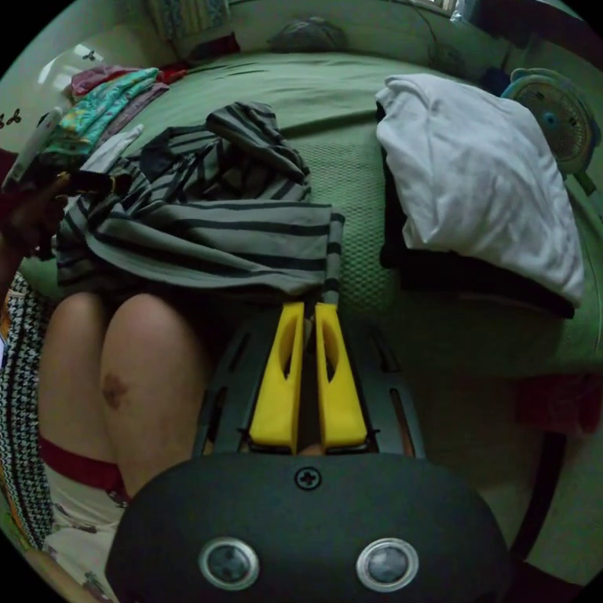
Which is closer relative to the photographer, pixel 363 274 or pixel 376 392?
pixel 376 392

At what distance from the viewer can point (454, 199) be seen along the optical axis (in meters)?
0.103

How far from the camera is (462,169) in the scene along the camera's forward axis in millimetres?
105

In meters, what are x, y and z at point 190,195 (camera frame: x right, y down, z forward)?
(-0.155, -0.147, 0.264)

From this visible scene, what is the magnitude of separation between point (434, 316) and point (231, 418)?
8.34 inches

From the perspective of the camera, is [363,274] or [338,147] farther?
[338,147]

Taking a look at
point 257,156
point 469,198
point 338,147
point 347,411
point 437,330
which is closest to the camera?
point 347,411

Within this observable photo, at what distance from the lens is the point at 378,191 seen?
0.254 meters

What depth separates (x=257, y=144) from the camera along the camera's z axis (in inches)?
9.10

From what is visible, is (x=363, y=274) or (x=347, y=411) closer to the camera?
(x=347, y=411)

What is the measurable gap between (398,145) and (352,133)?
0.237 metres

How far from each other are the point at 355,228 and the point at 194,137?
0.375 metres

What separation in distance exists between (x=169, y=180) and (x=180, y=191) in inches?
2.62

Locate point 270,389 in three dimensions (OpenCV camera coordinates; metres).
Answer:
(-0.011, 0.030, 0.072)

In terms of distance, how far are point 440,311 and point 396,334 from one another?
0.053m

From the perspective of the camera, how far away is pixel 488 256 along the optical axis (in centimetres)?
11.3

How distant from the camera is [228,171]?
25.7 centimetres

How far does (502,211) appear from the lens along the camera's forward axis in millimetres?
102

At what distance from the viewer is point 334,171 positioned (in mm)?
277

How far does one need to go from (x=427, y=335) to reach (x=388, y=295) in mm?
63

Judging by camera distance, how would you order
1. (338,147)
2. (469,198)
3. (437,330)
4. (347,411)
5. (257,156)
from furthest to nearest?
(338,147), (257,156), (437,330), (469,198), (347,411)

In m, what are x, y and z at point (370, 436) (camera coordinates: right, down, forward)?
(0.021, 0.042, 0.058)

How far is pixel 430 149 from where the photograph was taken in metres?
0.117
